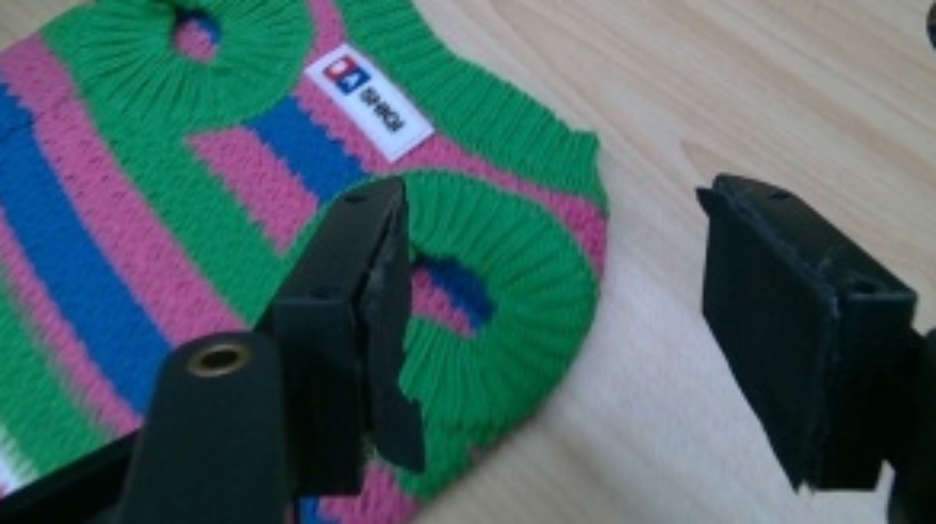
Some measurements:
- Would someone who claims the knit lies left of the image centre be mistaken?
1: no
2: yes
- 1
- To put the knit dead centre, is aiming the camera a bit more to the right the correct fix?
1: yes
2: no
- 2
